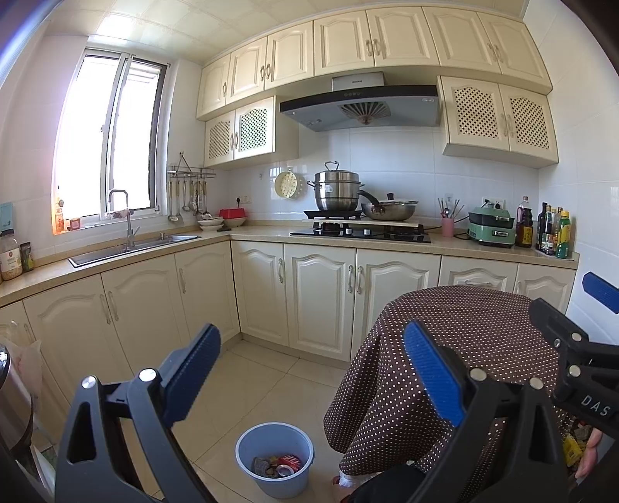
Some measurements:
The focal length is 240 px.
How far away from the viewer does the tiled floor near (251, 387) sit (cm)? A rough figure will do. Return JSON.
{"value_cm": 117}
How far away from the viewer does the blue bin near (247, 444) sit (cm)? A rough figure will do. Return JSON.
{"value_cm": 60}
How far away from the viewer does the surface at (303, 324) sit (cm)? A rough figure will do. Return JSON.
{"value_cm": 136}
